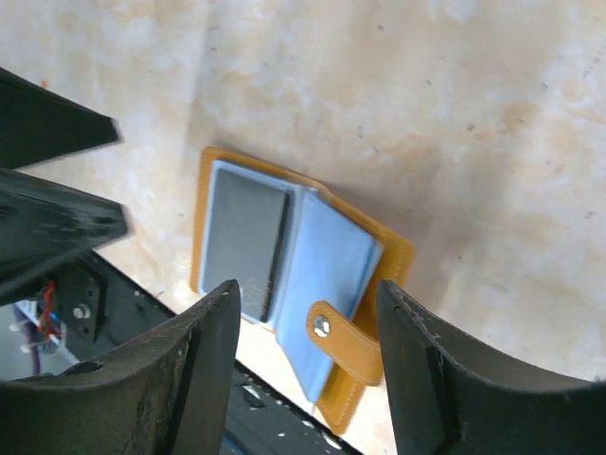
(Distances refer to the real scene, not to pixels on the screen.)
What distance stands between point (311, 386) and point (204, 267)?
0.11 m

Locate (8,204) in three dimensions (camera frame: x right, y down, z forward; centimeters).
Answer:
(-8.9, -0.7, 12.6)

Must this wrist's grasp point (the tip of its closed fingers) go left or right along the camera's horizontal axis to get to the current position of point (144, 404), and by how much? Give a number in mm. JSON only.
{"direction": "left", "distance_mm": 27}

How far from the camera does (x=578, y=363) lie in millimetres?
175

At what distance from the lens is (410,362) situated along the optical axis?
0.10 m

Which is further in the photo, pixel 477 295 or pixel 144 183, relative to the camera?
pixel 144 183

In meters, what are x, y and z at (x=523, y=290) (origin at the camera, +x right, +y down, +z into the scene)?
(0.100, 0.029, 0.181)

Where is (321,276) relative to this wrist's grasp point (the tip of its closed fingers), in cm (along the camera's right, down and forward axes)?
(0.7, 0.2, 4.7)

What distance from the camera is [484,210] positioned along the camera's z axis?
7.25 inches

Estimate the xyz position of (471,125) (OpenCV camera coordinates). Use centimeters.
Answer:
(7.5, -4.6, 18.0)

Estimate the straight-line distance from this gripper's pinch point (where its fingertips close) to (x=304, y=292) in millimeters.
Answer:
65

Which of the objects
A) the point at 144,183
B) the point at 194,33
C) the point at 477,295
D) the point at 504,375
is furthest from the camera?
the point at 144,183

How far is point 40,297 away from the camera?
0.39m

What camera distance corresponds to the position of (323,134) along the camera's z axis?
0.723 ft

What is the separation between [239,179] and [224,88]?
5.7 centimetres

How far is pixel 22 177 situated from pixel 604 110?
0.681 feet

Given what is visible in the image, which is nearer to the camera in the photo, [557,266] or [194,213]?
[557,266]

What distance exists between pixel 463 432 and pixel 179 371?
53mm

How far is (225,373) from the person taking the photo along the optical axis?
122mm

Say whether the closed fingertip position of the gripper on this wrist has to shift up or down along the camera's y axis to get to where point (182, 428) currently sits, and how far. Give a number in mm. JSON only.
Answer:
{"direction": "down", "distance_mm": 19}

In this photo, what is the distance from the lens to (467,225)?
18.9 cm

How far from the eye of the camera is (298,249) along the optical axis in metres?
0.22

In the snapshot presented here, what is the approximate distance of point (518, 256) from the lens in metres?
0.18

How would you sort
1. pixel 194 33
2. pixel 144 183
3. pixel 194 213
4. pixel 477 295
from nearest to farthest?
pixel 477 295, pixel 194 33, pixel 194 213, pixel 144 183

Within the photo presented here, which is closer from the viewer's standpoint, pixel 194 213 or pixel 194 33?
pixel 194 33

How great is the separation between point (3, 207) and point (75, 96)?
0.799 ft

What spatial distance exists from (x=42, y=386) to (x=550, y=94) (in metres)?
0.19
